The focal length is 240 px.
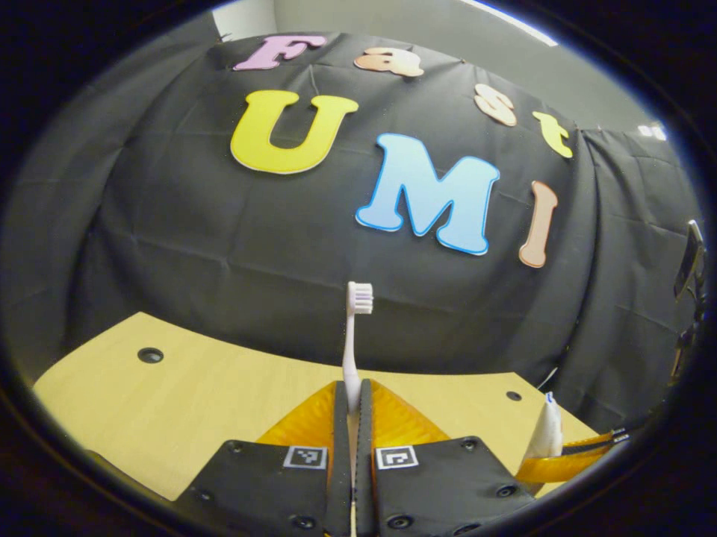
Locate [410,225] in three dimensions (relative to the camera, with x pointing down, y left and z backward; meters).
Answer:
(-0.128, -0.136, -0.608)

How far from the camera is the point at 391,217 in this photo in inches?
23.40

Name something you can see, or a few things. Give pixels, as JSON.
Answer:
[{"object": "pale pink toothbrush", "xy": [352, 350]}, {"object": "tube", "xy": [546, 434]}]

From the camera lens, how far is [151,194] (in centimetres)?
46.4

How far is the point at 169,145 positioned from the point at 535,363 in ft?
5.143

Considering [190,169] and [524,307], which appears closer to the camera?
[190,169]

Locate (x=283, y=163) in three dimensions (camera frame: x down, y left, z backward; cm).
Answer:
(-30.5, 18.7, -53.4)

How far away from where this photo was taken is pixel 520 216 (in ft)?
1.986

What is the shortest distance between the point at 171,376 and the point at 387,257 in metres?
0.588

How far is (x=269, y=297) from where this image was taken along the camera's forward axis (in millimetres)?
571

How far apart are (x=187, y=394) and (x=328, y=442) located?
0.404 m

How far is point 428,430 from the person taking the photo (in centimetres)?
7.0

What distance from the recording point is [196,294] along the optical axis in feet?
1.748

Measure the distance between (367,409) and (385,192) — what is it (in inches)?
22.70

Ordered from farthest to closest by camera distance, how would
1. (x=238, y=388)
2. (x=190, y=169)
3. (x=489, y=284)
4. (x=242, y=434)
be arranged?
(x=489, y=284), (x=190, y=169), (x=238, y=388), (x=242, y=434)

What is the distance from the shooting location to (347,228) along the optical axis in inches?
22.93

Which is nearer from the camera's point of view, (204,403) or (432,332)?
(204,403)

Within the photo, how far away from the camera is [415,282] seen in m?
0.629
